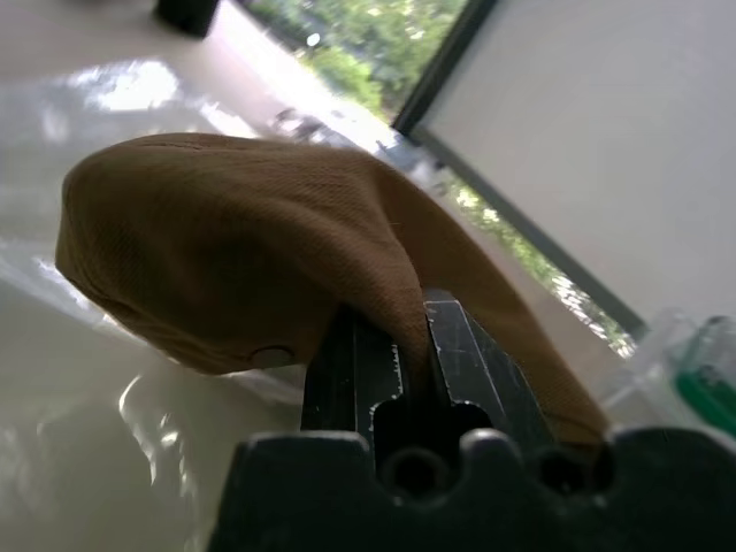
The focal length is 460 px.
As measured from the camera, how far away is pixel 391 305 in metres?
0.073

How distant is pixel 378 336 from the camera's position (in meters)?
0.072

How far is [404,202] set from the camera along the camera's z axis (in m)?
0.118

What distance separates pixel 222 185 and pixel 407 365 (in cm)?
4.6

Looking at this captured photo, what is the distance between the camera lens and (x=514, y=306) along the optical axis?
13.0cm

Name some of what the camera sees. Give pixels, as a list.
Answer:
- cap (253,253)

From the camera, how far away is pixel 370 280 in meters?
0.074

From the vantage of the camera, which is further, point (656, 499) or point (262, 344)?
point (262, 344)

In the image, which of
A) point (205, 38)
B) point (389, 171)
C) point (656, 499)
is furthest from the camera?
point (205, 38)

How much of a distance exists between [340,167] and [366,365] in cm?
4.9

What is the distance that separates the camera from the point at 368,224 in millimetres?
86

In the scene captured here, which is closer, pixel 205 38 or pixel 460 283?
pixel 460 283

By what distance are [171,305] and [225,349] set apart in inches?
0.65

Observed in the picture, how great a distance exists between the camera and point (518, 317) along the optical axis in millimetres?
129

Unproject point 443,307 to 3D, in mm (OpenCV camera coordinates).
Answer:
(15, 6, 83)

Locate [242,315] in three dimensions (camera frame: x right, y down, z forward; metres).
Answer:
(-0.025, 0.009, 0.096)

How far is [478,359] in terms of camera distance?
0.229ft

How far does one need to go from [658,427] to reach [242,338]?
0.079 m
